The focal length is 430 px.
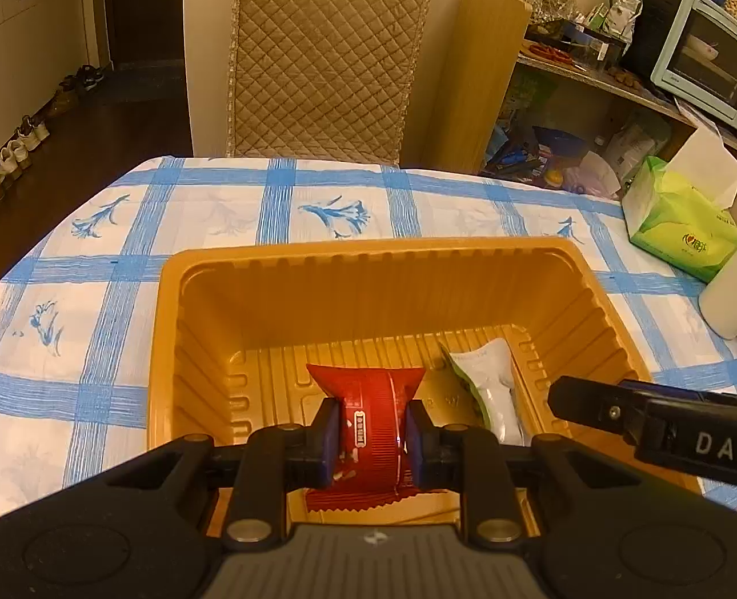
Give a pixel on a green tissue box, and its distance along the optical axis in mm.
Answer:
(683, 223), 369 mm

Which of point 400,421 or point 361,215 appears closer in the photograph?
point 400,421

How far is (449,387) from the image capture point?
273 mm

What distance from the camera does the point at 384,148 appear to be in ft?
3.363

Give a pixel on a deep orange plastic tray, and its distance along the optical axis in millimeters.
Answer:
(375, 255), 249 millimeters

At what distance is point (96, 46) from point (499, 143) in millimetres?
2729

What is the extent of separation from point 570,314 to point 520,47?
62.6 centimetres

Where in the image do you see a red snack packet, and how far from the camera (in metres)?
[372,412], 0.138 metres

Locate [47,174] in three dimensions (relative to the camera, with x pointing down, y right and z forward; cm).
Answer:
(-59.3, -151.1, 151.8)

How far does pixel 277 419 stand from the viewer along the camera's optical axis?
0.795 ft

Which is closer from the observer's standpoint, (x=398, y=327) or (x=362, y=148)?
(x=398, y=327)

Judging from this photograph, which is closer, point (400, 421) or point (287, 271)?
point (400, 421)

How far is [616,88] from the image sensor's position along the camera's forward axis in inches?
28.57

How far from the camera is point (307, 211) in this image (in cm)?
36.3

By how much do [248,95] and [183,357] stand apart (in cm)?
87.0

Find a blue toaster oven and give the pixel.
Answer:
(717,58)

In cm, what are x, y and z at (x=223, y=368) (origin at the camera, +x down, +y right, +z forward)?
(4.3, -9.1, 25.3)

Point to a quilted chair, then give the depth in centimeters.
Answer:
[323,52], 84.0 centimeters

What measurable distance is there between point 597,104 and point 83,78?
2743 mm

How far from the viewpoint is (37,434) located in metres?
0.202

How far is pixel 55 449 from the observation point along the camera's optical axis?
200mm

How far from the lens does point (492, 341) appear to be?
0.292 m
